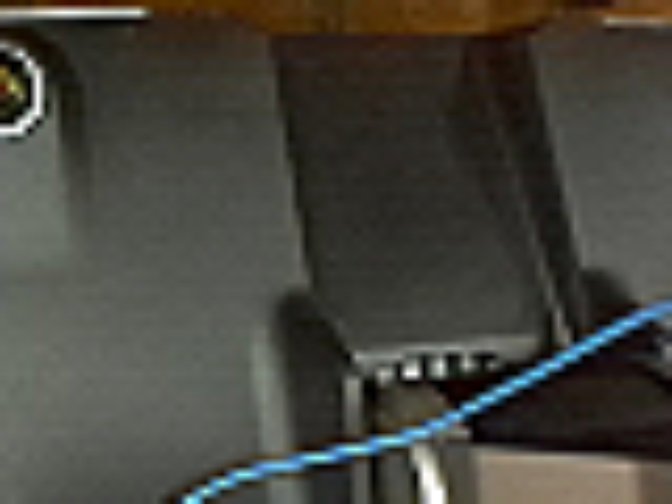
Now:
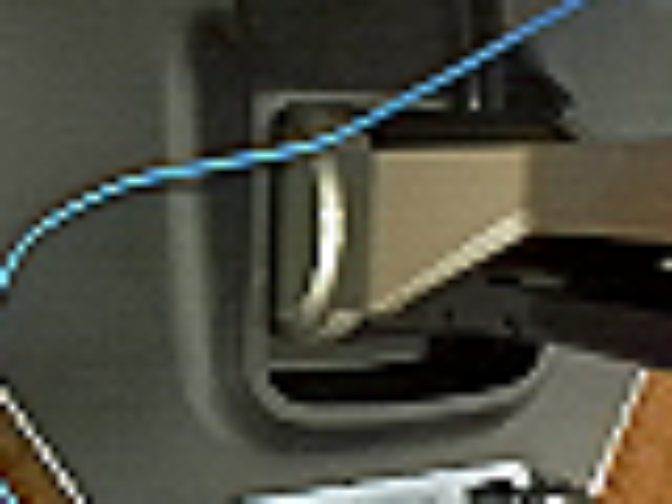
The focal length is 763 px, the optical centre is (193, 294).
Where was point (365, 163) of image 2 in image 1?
[465, 460]
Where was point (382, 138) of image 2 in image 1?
[477, 429]
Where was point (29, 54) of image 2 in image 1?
[124, 362]
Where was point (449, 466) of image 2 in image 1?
out of view
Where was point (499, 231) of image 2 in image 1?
out of view
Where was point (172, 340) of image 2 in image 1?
out of view
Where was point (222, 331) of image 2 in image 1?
out of view
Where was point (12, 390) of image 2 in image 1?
out of view
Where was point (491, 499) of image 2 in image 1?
out of view
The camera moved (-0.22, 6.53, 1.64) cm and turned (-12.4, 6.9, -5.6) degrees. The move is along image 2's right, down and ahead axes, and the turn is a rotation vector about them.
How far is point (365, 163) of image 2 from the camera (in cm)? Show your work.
Match in image 1: (465, 460)
Lens distortion: small
Without the rotation = (465, 460) rotated by (12.4, -6.9, 5.6) degrees = (351, 310)
Shift in y = 310 - 163 = 147 px
Pixels from centre = 310 - 294 = 16 px
Depth = (focal length * move down - pixels from centre * move ahead) / shift = (763 * 6.53 - 16 * 1.64) / 147 = (4982.39 - 26.24) / 147 = 4956.15 / 147 = 33.7 cm
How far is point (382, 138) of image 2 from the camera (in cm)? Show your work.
Match in image 1: (477, 429)
Lens distortion: small
Without the rotation = (477, 429) rotated by (12.4, -6.9, 5.6) degrees = (367, 282)
Shift in y = 282 - 138 = 144 px
Pixels from centre = 282 - 294 = -12 px
Depth = (focal length * move down - pixels from centre * move ahead) / shift = (763 * 6.53 - (-12) * 1.64) / 144 = (4982.39 - (-19.68)) / 144 = 5002.07 / 144 = 34.7 cm
